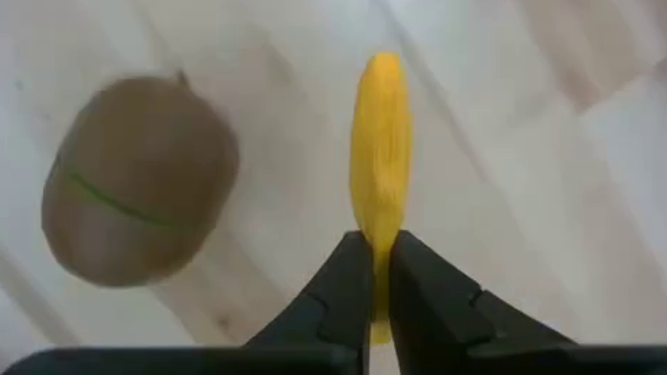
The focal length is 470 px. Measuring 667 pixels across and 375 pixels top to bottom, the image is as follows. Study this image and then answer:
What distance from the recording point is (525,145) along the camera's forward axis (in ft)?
0.61

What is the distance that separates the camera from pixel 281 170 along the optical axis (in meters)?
0.17

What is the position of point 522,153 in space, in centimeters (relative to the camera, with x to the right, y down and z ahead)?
(7.5, -1.4, 18.5)

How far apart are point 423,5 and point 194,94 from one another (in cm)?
8.9

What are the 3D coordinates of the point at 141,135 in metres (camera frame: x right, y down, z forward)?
(-0.053, -0.014, 0.127)

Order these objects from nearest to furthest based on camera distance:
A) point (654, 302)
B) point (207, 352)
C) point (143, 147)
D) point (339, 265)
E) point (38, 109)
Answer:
point (207, 352) → point (339, 265) → point (143, 147) → point (38, 109) → point (654, 302)

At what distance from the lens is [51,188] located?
0.13 meters

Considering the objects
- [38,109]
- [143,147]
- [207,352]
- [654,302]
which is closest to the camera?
[207,352]

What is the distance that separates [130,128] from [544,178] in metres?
0.15

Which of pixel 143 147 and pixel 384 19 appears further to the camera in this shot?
pixel 384 19

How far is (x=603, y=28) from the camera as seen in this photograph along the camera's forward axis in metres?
0.18

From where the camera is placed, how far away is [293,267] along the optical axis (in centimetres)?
18.3

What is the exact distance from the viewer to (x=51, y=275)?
17.3 centimetres

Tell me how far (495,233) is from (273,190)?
0.298ft

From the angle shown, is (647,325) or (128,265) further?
(647,325)

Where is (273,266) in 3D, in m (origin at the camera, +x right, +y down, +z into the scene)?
(-0.023, 0.030, 0.182)

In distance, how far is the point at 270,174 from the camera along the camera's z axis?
17.5 cm

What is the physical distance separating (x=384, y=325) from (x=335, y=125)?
9.2cm

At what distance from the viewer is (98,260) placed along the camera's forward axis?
132mm

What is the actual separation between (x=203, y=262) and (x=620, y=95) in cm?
17.7

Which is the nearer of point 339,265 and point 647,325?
point 339,265

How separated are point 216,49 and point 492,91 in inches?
4.12

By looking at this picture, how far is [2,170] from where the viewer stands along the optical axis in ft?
0.54
